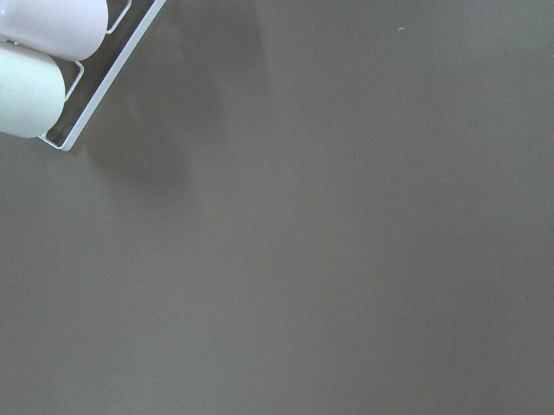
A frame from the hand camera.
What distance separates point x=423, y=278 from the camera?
Its depth is about 39.9cm.
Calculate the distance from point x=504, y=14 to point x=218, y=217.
approx 35.5cm
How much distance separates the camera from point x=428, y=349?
Roughly 39.7cm from the viewpoint.
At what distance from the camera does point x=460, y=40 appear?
It's roughly 40.6cm from the lens.
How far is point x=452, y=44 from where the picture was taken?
Close to 40.7cm.
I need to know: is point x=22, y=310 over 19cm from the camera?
yes
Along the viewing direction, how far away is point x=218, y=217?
Maybe 41.3cm.
